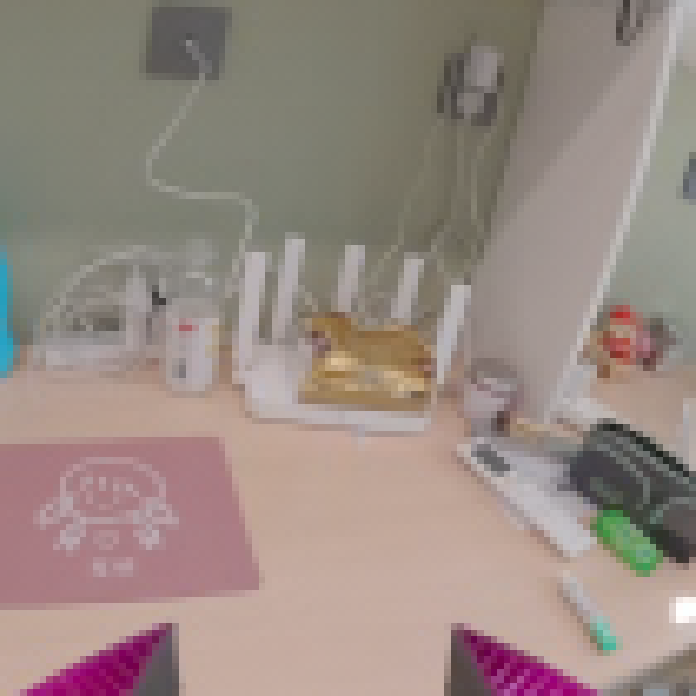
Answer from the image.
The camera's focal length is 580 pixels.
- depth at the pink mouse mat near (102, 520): 19 in.
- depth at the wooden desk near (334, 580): 19 in.
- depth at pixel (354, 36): 26 in.
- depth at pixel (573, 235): 27 in.
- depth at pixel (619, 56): 23 in.
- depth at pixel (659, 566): 23 in.
